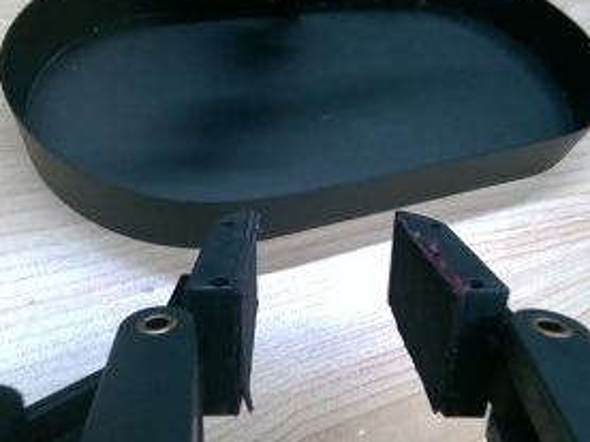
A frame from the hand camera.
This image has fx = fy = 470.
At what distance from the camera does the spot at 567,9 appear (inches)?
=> The spot at 567,9 sits about 13.9 in away.
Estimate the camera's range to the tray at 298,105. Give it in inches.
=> Somewhere near 9.0 in.
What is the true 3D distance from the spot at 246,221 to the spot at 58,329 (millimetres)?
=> I'd say 88 mm.
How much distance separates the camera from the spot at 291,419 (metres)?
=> Its depth is about 0.147 m.
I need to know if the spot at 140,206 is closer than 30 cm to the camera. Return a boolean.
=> true
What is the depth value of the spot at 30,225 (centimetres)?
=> 16.7 cm or so.
